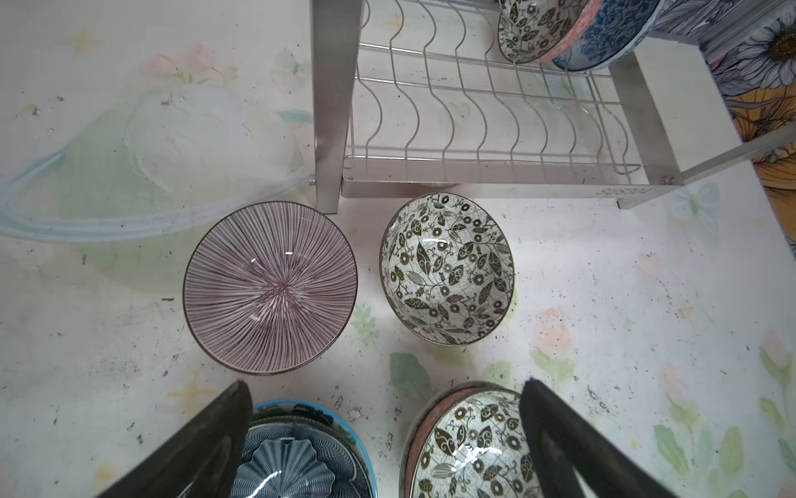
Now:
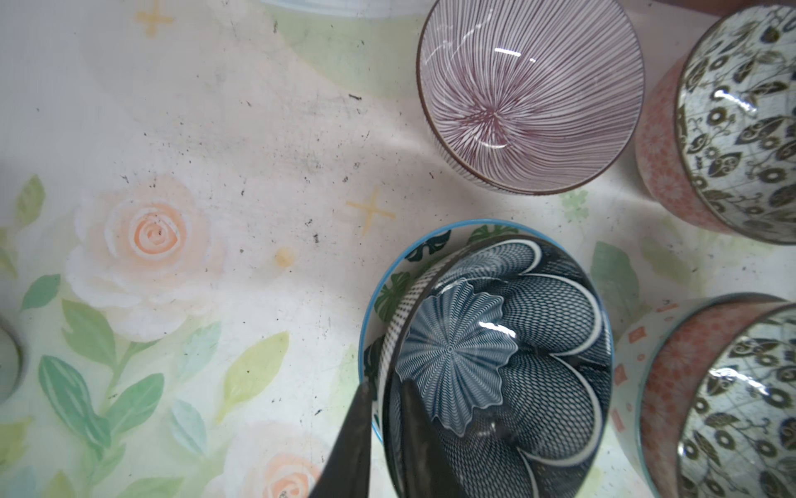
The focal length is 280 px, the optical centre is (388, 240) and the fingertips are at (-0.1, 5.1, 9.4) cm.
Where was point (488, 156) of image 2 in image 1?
[283, 322]
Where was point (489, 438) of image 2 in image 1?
out of view
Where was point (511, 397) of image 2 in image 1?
out of view
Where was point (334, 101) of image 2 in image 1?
[148, 308]
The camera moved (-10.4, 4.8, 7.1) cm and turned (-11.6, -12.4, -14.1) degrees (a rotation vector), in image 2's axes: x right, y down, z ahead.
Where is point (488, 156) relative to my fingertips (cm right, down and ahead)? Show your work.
In image 1: (283, 322)
Lens distortion: small
Without the rotation = (283, 322) rotated by (11.6, 12.4, 14.1) degrees = (341, 242)
Shift in x = 341 - 488 = -147 px
Pixels from centre = 341 - 388 = -47 px
Depth = (focal length * move right - pixels from centre * move ahead) / shift = (280 * (-10.4) - (-47) * 7.1) / (-147) = (-2912 - (-333.7)) / (-147) = -2578.3 / (-147) = 17.5 cm
Right of the camera ≈ 6.3 cm
Down from the camera ≈ -4.9 cm
From the fingertips = (right, down, depth) - fingertips = (6.3, -4.9, 17.5) - (-0.1, 5.1, 9.4) = (6.4, -10.0, 8.1) cm
Is that point where the fingertips would close? no
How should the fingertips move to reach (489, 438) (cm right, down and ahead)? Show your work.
In image 1: out of view, so can't triangulate
Depth ≈ 14.0 cm
Right of the camera ≈ 5.1 cm
Down from the camera ≈ 9.3 cm
From the fingertips = (right, down, depth) - fingertips = (5.1, 9.3, 14.0) - (-0.1, 5.1, 9.4) = (5.2, 4.2, 4.6) cm
Is that point where the fingertips would close? no
